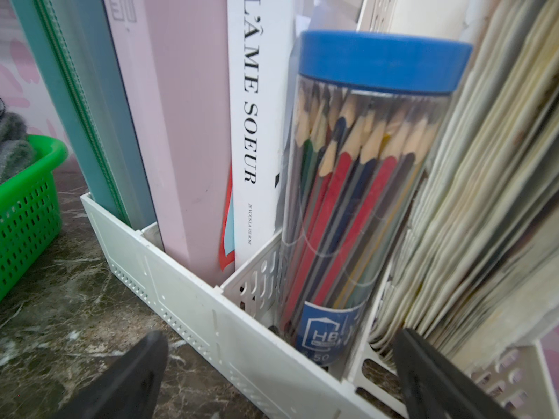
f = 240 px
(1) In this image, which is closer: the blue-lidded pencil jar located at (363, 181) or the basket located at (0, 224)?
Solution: the blue-lidded pencil jar
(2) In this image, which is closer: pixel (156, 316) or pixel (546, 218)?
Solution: pixel (546, 218)
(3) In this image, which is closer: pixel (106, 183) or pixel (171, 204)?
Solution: pixel (171, 204)
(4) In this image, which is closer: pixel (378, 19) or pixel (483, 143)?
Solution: pixel (483, 143)
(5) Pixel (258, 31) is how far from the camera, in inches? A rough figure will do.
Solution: 5 inches
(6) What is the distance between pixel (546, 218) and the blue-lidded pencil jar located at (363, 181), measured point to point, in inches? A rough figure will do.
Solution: 3 inches
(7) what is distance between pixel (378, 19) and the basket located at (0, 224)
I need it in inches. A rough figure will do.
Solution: 14 inches
